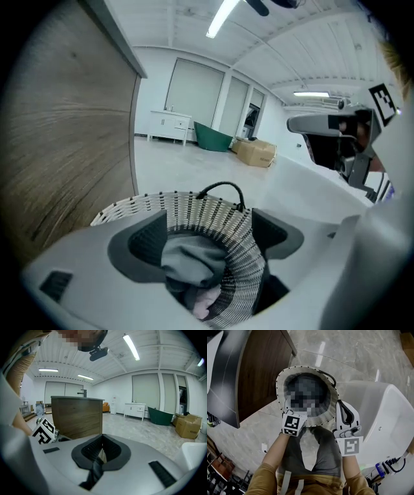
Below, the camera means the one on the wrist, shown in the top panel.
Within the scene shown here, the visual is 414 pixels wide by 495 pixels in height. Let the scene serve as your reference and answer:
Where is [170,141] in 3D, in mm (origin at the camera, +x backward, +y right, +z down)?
(-2614, -1099, -631)

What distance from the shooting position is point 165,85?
2.158 metres

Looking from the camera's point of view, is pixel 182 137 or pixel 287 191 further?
pixel 182 137

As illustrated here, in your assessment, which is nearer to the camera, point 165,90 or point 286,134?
point 165,90

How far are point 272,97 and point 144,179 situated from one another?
15.785 feet

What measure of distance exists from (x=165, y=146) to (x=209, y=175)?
1349 millimetres

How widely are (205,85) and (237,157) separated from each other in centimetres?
239.5

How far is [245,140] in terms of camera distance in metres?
2.776

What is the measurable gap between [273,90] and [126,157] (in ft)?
14.457

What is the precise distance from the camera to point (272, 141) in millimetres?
3932

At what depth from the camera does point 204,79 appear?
2.427 meters

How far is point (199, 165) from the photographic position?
5.002 ft

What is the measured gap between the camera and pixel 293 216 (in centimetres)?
80.0

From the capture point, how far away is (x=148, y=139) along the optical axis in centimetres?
216.3

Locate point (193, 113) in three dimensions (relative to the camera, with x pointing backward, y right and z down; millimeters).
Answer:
(-2783, -482, -1561)

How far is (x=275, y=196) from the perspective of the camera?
111.8 cm

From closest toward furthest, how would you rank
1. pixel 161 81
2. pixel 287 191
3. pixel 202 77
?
pixel 287 191, pixel 161 81, pixel 202 77

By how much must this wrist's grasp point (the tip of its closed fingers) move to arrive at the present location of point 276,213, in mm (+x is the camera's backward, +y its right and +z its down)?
(-708, 672, 450)

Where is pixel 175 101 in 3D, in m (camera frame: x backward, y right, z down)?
(-2.474, -0.981, -1.814)

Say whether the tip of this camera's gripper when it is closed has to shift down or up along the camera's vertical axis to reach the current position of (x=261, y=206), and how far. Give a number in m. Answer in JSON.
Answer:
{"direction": "down", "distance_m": 0.386}

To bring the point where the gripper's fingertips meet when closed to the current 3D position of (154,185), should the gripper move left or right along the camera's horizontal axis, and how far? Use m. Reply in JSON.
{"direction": "left", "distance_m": 0.512}

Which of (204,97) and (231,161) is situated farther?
(204,97)

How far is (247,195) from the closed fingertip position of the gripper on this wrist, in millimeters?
1066

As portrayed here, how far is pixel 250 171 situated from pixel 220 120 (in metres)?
2.025

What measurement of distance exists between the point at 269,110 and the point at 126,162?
4.593 metres

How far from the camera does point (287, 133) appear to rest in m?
3.529

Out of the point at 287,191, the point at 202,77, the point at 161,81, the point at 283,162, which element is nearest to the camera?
the point at 287,191
